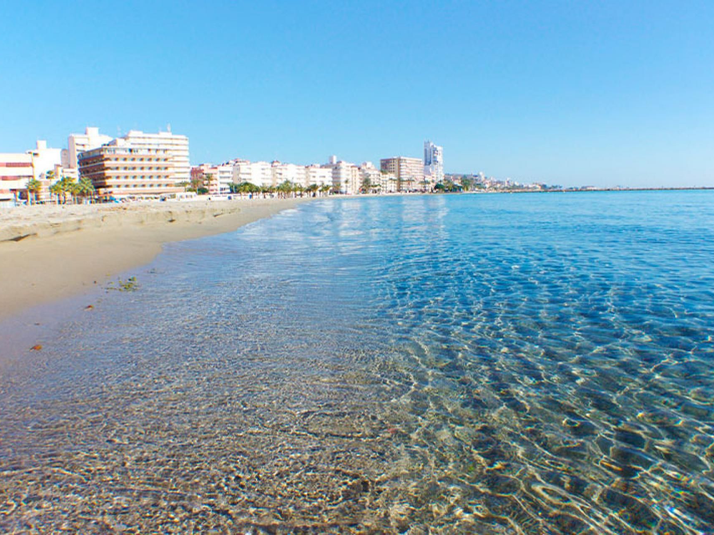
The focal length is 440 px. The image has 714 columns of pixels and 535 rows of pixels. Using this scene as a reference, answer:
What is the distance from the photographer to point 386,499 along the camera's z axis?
385cm

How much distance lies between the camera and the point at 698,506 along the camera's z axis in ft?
12.5

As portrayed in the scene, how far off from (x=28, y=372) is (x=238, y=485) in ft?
14.5

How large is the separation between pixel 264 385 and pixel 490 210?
2861 inches

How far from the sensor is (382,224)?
4187 centimetres

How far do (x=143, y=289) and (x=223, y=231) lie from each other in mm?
21334

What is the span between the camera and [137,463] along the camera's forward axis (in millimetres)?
4261

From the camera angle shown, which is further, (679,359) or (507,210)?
(507,210)

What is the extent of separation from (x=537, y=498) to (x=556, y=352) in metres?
3.92

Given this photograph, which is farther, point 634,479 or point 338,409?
point 338,409

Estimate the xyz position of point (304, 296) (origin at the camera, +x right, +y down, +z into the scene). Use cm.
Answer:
(-135, 76, 1143)

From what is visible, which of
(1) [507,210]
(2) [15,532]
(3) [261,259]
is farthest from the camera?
(1) [507,210]

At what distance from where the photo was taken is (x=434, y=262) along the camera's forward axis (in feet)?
58.2

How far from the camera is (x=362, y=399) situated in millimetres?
5691

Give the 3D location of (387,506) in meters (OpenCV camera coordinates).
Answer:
(0.26, 2.04, 3.77)

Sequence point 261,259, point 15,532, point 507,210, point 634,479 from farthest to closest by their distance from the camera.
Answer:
1. point 507,210
2. point 261,259
3. point 634,479
4. point 15,532

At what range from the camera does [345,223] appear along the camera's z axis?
139 feet

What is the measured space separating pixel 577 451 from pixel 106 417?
5237mm

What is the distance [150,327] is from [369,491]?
6.35m

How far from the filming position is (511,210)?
70.8m

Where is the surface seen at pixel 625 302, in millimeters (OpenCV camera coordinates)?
(6418, 842, 10584)

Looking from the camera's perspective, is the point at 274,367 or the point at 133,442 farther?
the point at 274,367

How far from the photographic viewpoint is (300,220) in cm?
4810
